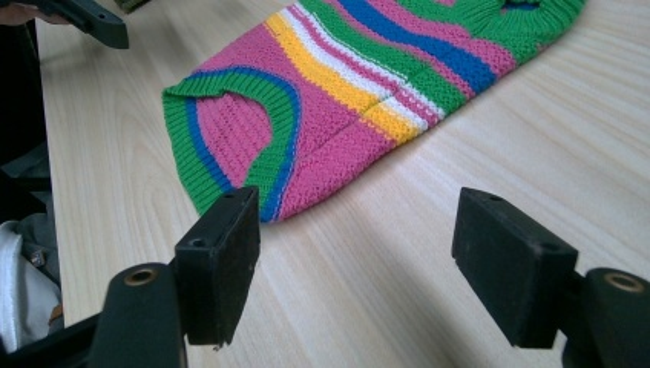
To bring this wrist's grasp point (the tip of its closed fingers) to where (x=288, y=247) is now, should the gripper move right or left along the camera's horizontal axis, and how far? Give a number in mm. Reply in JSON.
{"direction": "left", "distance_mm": 26}

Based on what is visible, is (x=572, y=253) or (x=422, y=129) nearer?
(x=572, y=253)

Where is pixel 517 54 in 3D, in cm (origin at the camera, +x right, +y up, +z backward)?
(9.8, 6.6, -16.8)

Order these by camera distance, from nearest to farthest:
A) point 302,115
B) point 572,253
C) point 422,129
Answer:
point 572,253 < point 422,129 < point 302,115

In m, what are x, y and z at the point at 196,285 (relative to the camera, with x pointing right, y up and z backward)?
(-0.025, -0.020, -0.066)

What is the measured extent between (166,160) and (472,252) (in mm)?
197

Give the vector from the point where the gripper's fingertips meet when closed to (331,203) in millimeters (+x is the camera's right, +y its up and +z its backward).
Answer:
(-5, -1, -53)

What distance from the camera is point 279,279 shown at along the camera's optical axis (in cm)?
15.4

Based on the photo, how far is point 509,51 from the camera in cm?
16.8

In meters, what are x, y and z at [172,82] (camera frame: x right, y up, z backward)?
(-0.120, 0.082, -0.263)

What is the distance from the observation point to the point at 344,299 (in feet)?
0.462

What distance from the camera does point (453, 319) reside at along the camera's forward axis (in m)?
0.125

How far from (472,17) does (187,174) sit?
18.9 cm

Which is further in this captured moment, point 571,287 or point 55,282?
point 55,282

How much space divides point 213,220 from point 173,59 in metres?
0.253

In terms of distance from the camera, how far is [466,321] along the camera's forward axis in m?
0.124

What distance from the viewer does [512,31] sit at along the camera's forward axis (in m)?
0.174

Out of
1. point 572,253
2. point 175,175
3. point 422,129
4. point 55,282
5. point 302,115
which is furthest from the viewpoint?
point 55,282

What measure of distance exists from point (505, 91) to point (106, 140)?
270mm

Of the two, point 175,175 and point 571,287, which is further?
point 175,175

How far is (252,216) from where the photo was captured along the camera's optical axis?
0.299ft

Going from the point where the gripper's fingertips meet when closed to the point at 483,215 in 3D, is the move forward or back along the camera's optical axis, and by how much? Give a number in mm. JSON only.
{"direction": "back", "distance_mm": 29}

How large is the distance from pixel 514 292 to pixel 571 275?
11mm

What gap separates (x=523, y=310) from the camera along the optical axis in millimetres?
69

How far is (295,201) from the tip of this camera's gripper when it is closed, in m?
0.051

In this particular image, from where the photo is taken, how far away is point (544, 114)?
6.13 inches

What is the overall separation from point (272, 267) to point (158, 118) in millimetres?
156
